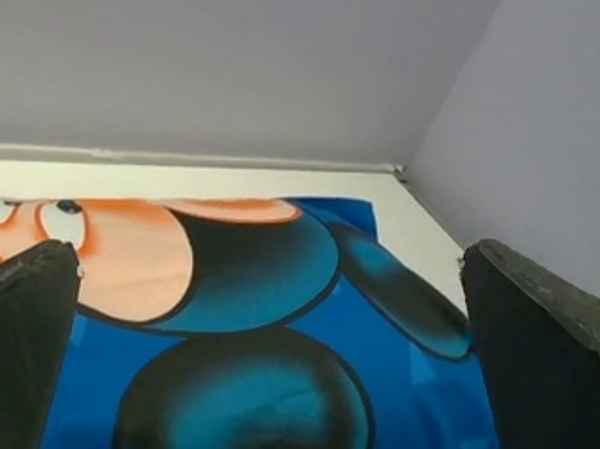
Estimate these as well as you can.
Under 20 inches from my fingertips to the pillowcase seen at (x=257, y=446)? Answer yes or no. yes
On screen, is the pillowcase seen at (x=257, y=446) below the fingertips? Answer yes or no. yes
